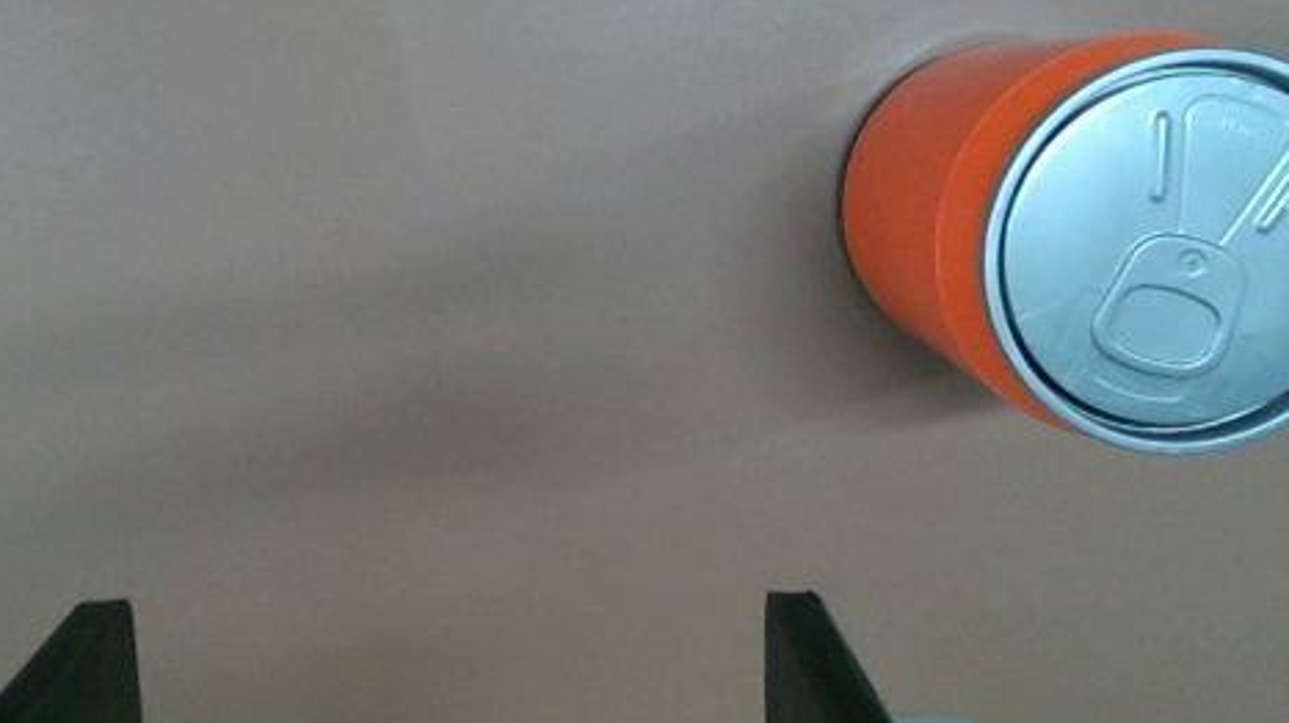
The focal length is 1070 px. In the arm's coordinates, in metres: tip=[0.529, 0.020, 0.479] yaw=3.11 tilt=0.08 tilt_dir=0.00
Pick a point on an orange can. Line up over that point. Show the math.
Orange can: pixel (1124, 246)
Spot straight below the gripper: (561, 225)
Offset right in the picture ≈ 0.234 m
Offset up in the picture ≈ 0.014 m
Picture right, in the arm's axes = (cos(yaw), sin(yaw)) = (cos(3.11), sin(3.11)) = (-1.000, 0.032)
Picture up, in the arm's axes = (-sin(yaw), cos(yaw)) = (-0.032, -1.000)
Move = offset right · picture right + offset up · picture up = 0.234 · (-1.000, 0.032) + 0.014 · (-0.032, -1.000) = (-0.234, -0.007) m
New position = tip + move = (0.529, 0.020) + (-0.234, -0.007) = (0.295, 0.013) m
Length of the move = √((-0.234)² + (-0.007)²) = 0.234 m
Lined up already (within 0.02 m)? 0.234 ≥ 0.02, so no
